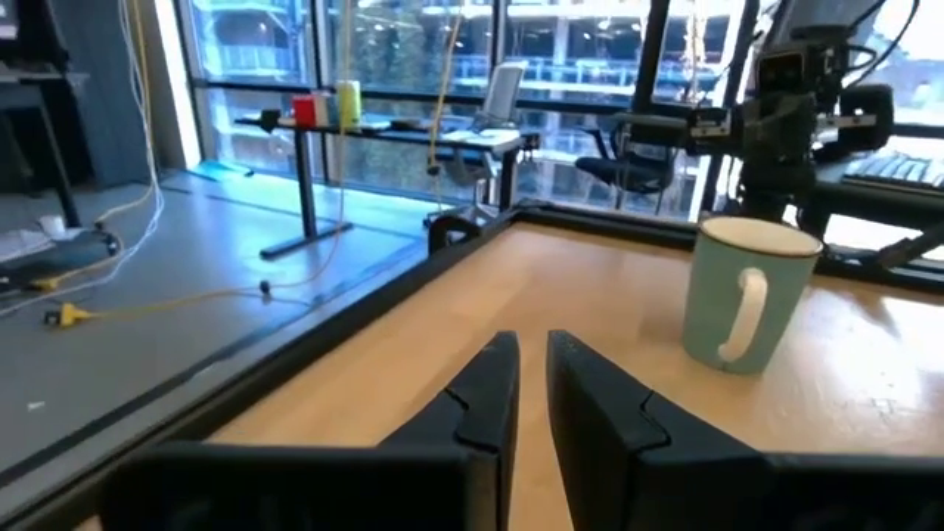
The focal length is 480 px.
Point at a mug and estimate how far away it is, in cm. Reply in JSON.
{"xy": [755, 255], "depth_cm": 37.5}
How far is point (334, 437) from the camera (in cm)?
32.7
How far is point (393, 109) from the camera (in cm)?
359.6
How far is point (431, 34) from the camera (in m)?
3.321
